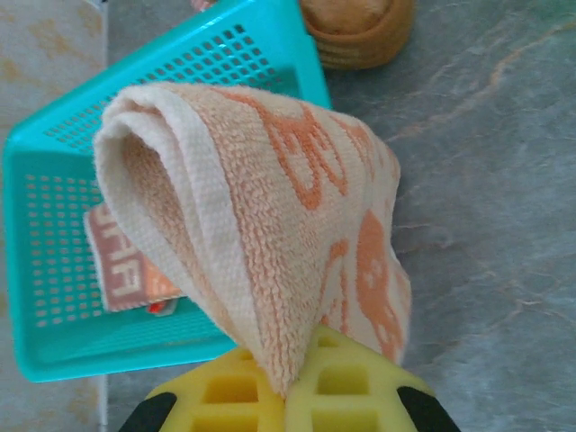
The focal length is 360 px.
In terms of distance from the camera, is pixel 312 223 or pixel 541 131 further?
pixel 541 131

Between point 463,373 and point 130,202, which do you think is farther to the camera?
point 463,373

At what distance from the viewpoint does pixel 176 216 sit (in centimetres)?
7.9

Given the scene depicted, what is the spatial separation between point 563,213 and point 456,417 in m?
0.17

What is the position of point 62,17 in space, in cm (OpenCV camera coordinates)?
(-32.2, -29.0, 51.1)

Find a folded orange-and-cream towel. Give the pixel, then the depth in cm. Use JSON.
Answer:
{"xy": [269, 207], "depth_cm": 7.0}

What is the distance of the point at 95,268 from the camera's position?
414mm

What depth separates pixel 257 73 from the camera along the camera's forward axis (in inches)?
13.13

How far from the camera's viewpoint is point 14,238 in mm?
360

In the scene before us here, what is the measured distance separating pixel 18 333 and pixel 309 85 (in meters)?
0.36

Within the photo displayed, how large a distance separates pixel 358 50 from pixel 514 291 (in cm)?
21.9

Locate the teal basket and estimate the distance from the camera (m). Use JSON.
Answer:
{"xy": [55, 360], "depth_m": 0.332}

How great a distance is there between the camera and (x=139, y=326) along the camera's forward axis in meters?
0.38

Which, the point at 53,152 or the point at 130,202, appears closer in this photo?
the point at 130,202

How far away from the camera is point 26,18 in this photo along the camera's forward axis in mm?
464

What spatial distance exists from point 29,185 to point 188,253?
401 millimetres

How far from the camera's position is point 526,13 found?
28.0 centimetres

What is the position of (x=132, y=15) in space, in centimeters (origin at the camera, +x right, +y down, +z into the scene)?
(-20.2, -27.0, 47.1)

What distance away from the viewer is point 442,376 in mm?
282
